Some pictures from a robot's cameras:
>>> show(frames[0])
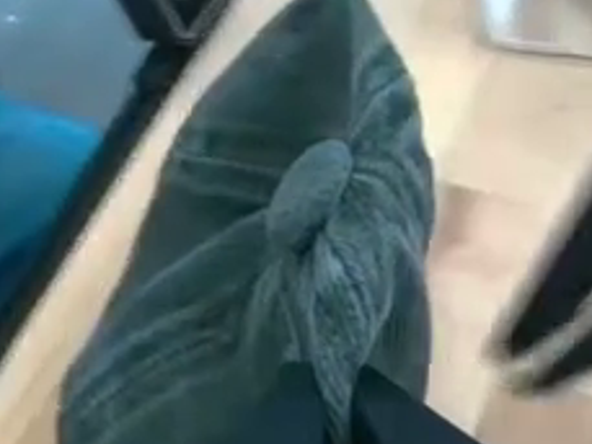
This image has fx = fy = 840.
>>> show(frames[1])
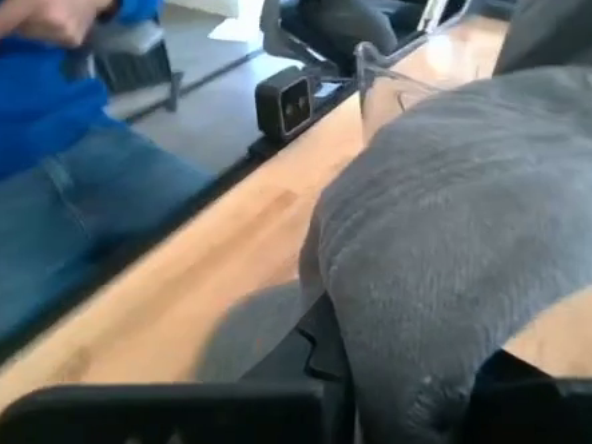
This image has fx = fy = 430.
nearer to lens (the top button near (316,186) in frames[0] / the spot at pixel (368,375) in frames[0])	The spot at pixel (368,375) in frames[0].
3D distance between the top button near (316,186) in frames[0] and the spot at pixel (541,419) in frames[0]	17.5 cm.
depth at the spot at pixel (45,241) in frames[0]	36.1 cm.
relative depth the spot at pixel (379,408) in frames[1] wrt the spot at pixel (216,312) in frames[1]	-19.6 cm.
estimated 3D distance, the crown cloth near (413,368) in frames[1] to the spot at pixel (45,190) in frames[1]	62.0 cm.
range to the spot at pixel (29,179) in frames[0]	63.2 cm.
